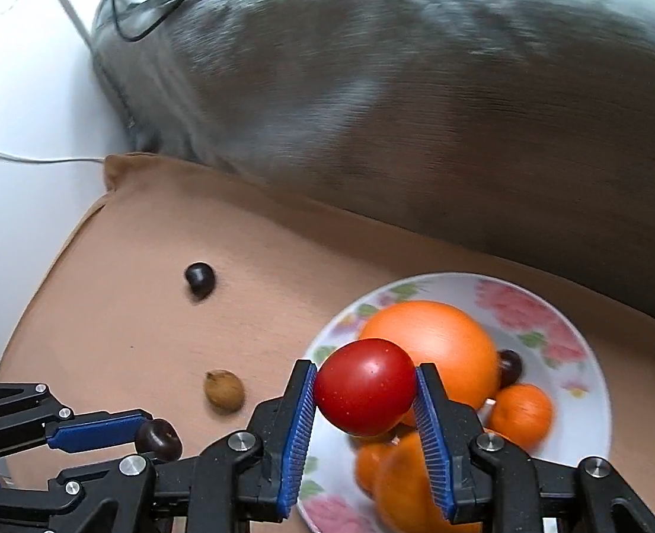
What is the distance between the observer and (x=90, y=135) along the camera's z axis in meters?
0.386

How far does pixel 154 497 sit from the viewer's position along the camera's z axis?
2.45 inches

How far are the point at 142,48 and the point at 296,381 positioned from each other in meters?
0.323

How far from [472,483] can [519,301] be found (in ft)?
0.497

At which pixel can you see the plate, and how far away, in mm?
(584,380), 154 mm

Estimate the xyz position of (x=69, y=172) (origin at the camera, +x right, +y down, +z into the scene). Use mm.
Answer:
(-342, -124, 380)

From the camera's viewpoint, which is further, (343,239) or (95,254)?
(95,254)

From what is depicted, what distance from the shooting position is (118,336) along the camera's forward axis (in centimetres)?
30.9

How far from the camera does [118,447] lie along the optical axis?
0.238m

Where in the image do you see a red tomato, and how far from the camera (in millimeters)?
(364,393), 103 millimeters

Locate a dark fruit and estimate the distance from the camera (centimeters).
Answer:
[510,367], 17.6 centimeters

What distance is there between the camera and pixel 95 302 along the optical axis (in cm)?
34.5

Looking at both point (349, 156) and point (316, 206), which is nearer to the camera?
point (349, 156)

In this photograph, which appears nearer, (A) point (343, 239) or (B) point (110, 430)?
(B) point (110, 430)

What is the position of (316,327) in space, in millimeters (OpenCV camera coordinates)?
(-8, 42, 251)

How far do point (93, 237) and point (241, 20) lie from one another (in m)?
0.358

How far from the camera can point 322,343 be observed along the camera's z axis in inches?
8.37

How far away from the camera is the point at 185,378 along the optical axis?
0.264m

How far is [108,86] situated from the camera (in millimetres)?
363

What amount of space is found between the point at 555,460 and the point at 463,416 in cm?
12.2
